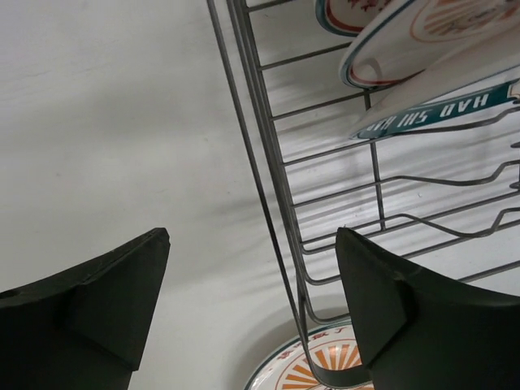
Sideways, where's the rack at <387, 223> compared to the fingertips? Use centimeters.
Right by 10.8 centimeters
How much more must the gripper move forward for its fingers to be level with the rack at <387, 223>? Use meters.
Around 0.066 meters
